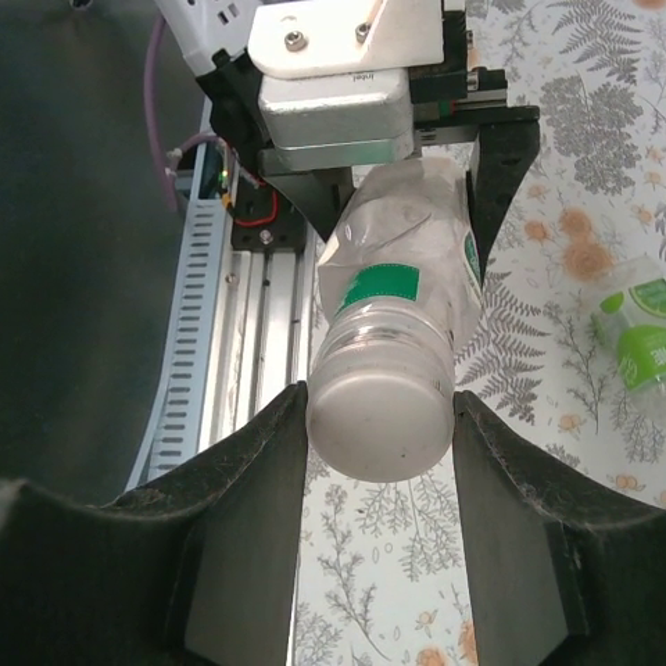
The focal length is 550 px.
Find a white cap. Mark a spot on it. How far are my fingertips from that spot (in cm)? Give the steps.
Where the fingertips would meet: at (382, 401), depth ~ 14.9 cm
White cap: at (380, 398), depth ~ 13.7 cm
Forward = object depth - fingertip depth = 13.7 - 14.9 = -1.2 cm
Right of the fingertips ~ 0.0 cm
Down from the fingertips ~ -0.2 cm
Straight-line distance = sqrt(forward**2 + right**2 + down**2) = sqrt((-1.2)**2 + 0.0**2 + (-0.2)**2) = 1.2 cm
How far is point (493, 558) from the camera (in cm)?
9.0
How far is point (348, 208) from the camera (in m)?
0.237
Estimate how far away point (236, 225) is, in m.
0.522
